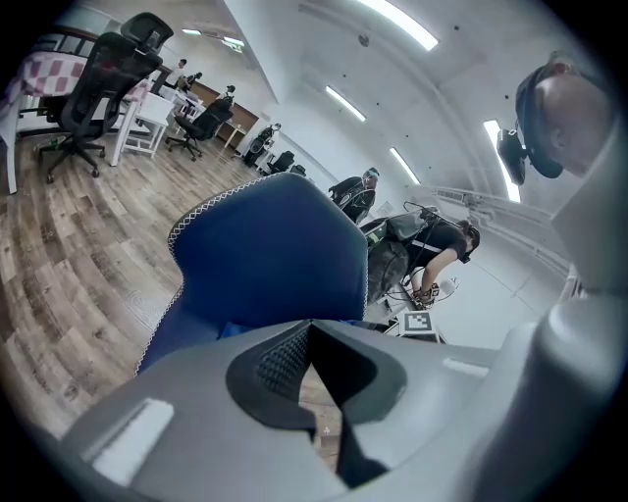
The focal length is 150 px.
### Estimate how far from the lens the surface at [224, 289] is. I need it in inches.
10.7 in

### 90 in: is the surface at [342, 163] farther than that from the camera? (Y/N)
Y

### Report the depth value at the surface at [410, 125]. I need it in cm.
248.8 cm

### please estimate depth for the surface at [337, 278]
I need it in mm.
338 mm

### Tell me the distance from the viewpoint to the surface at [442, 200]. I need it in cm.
298.2 cm

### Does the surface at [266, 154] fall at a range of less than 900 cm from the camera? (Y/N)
Y

